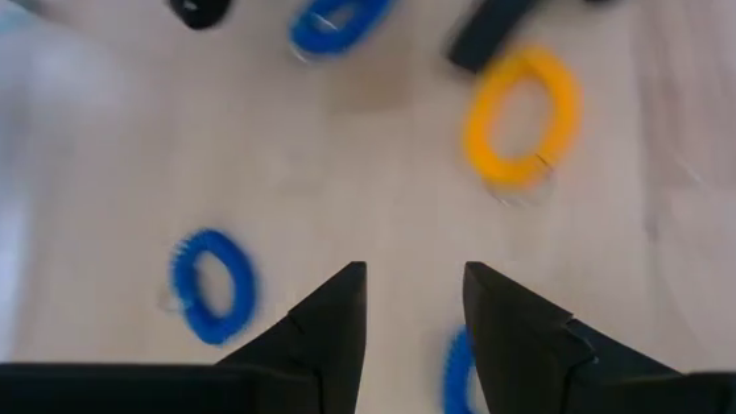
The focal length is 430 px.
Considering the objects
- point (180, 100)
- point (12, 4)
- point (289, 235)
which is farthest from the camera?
point (12, 4)

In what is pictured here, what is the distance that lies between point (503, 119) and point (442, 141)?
2.8cm

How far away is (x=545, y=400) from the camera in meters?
0.065

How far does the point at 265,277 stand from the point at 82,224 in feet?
0.454

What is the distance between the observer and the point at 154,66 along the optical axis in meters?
0.268

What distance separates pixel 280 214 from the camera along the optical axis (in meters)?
0.215

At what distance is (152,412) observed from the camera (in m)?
0.036

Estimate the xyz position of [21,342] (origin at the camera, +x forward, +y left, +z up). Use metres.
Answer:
(0.262, 0.212, -0.083)

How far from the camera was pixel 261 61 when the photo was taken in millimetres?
239

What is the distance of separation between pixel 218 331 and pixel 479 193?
5.49 inches

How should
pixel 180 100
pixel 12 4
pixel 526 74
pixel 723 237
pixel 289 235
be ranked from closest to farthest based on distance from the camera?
pixel 723 237 → pixel 526 74 → pixel 289 235 → pixel 180 100 → pixel 12 4

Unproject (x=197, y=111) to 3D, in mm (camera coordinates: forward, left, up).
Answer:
(248, 99, 55)

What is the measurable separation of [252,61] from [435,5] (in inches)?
4.14

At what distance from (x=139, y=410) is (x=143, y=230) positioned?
0.774 ft

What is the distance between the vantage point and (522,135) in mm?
180

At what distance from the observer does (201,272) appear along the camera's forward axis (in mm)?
225

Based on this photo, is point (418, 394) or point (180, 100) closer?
point (418, 394)

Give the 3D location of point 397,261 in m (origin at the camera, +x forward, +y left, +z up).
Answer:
(0.189, -0.013, -0.024)

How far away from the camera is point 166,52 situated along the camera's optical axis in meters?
0.267

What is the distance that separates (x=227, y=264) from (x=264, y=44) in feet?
0.406

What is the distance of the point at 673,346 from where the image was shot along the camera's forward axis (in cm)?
14.8

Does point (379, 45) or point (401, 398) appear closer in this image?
point (401, 398)

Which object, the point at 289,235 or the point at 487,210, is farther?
the point at 289,235
